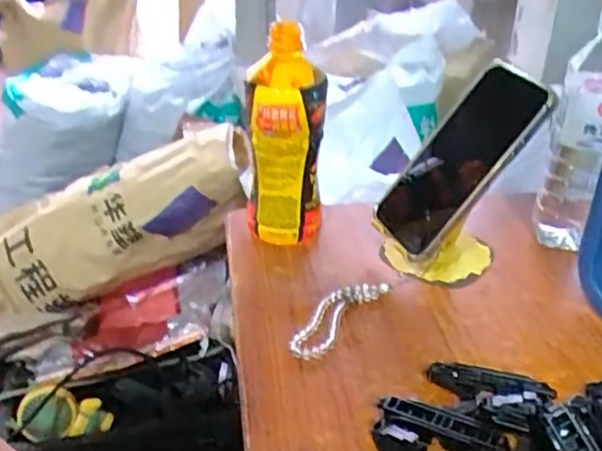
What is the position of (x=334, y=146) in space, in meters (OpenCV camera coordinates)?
(0.054, -0.126, 1.018)

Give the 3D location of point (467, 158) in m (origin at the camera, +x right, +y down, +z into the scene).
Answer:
(0.168, -0.067, 0.645)

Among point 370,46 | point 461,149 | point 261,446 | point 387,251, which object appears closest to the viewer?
point 261,446

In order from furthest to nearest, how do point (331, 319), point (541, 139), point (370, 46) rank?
point (370, 46) > point (541, 139) > point (331, 319)

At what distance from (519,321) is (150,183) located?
50.5 centimetres

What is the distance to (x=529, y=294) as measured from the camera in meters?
0.52

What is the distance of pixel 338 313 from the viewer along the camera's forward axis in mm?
504

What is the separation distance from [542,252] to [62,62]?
1.21 m

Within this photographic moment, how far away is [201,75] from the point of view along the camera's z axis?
4.203 feet

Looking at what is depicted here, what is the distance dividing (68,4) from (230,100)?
57.2 centimetres

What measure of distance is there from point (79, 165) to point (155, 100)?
212 millimetres

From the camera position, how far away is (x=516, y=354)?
0.47m

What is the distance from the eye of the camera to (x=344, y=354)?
18.41 inches

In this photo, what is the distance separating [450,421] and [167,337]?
488 mm

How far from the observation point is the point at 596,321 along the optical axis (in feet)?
1.65

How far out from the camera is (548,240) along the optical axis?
0.61 m

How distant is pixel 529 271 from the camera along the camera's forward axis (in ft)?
1.87

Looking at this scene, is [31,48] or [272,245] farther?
[31,48]

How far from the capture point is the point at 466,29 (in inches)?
60.59

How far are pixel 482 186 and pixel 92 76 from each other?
1.10 m

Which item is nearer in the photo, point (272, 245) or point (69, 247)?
point (272, 245)

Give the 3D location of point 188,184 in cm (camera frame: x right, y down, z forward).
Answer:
(-14.0, -5.1, 79.2)
